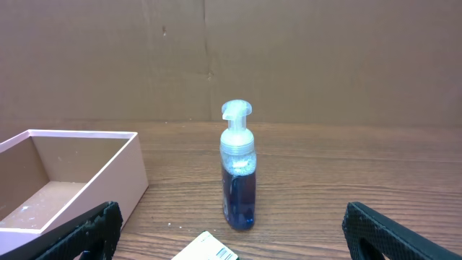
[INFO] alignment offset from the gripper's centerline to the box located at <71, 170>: left by 27.8 cm, down by 16.2 cm
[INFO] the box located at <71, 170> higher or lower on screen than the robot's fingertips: higher
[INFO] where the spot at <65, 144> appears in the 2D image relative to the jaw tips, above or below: above
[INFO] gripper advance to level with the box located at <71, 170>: 26.5 cm
